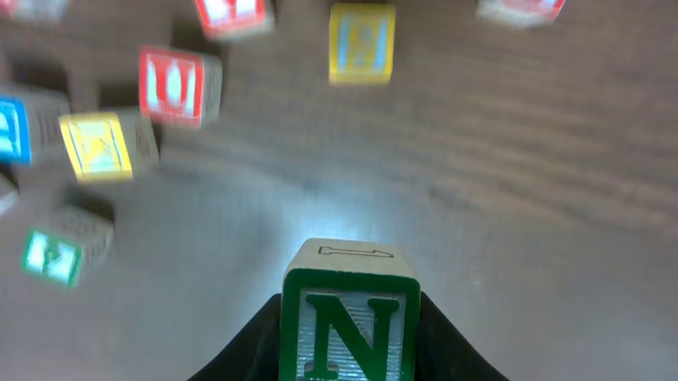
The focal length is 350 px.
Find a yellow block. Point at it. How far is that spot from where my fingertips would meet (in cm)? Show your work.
Where the fingertips would meet: at (338, 312), depth ≈ 9.5 cm
Yellow block: at (90, 130), depth ≈ 17.0 cm
Forward = object depth − fingertip depth = 17.0 − 9.5 = 7.5 cm
Right of the fingertips ≈ -12.5 cm
Down from the fingertips ≈ -6.4 cm
Distance = √(forward² + right² + down²) = √(7.5² + (-12.5)² + (-6.4)²) = 15.9 cm
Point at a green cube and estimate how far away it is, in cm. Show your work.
Pixel: (69, 239)
Edges: (54, 281), (80, 209)
Size in the image = √((80 − 54)² + (281 − 209)²) = 77 px
Actual size ≈ 4.4 cm
Depth = focal length × actual size / size in the image = 350 × 4.4 / 77 = 20.0 cm
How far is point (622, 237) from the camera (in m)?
0.232
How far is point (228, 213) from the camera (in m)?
0.220
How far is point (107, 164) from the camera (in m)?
0.177
